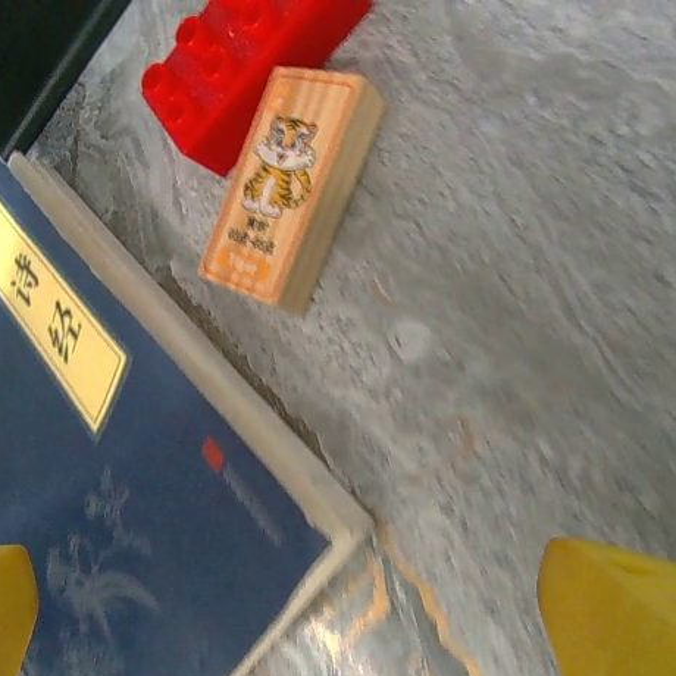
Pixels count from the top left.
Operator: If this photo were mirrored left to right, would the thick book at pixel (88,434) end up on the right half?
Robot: yes
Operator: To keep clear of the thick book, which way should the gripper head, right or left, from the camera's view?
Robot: right
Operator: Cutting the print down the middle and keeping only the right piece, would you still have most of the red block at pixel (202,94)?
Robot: no
